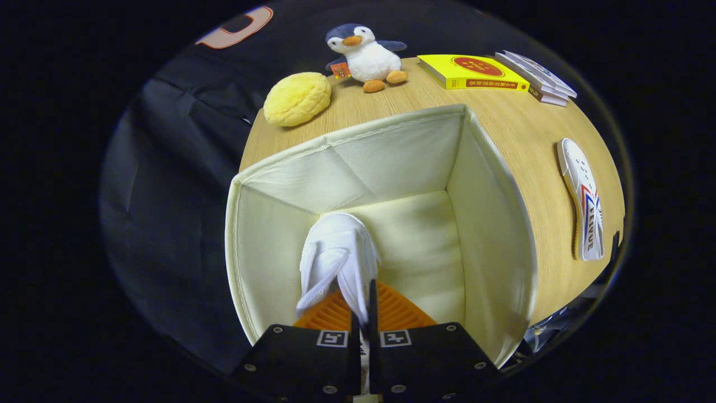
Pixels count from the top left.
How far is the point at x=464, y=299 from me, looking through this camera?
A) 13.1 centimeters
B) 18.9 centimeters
B)
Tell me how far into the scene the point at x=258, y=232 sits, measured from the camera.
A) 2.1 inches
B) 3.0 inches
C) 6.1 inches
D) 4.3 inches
C)
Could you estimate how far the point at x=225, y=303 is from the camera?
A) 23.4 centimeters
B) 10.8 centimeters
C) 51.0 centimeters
C)
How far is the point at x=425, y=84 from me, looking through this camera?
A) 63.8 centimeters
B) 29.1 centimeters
B)
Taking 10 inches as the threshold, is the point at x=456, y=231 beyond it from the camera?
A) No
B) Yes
A)
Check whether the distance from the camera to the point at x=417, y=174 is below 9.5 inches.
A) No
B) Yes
B)
